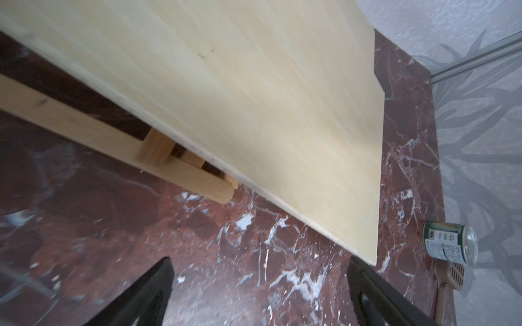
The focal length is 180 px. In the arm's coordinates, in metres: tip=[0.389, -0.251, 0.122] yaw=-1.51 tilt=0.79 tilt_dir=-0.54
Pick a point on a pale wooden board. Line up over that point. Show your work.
Pale wooden board: pixel (251, 78)
Spot straight below the gripper: (207, 230)
Gap right in the picture ≈ 0.010 m
Gap up in the picture ≈ 0.121 m
Picture right, in the arm's axes = (cos(yaw), sin(yaw)) = (cos(-1.51), sin(-1.51)) = (0.061, -0.998)
Picture up, in the arm's axes = (-sin(yaw), cos(yaw)) = (0.998, 0.061)
Move = gap right × picture right + gap up × picture up = 0.010 × (0.061, -0.998) + 0.121 × (0.998, 0.061) = (0.121, -0.003) m
Goal = tip + move = (0.389, -0.251) + (0.121, -0.003) = (0.510, -0.254) m
Distance to move = √(0.121² + (-0.003)²) = 0.121 m
Lined up before the move (within 0.02 m)? 0.121 ≥ 0.02, so no
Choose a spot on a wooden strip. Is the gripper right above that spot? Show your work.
Wooden strip: pixel (117, 141)
Spot straight below the gripper: (207, 230)
Gap right in the picture ≈ -0.078 m
Gap up in the picture ≈ 0.070 m
Picture right, in the arm's axes = (cos(yaw), sin(yaw)) = (cos(-1.51), sin(-1.51)) = (0.061, -0.998)
Picture up, in the arm's axes = (-sin(yaw), cos(yaw)) = (0.998, 0.061)
Move = gap right × picture right + gap up × picture up = -0.078 × (0.061, -0.998) + 0.070 × (0.998, 0.061) = (0.065, 0.082) m
Goal = tip + move = (0.389, -0.251) + (0.065, 0.082) = (0.454, -0.169) m
Distance to move = √(0.065² + 0.082²) = 0.105 m
Lined up (within 0.02 m)? 0.105 ≥ 0.02, so no
